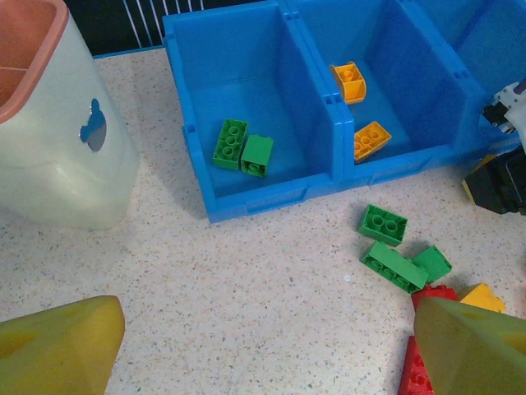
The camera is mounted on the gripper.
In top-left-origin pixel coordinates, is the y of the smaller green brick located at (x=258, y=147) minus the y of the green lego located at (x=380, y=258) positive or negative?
negative

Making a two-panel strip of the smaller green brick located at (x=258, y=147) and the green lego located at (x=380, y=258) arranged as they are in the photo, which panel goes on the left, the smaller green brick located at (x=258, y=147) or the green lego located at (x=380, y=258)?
the smaller green brick

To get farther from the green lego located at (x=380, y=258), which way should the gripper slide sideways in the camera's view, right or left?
left

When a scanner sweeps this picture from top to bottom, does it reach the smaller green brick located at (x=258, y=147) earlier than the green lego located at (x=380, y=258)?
yes

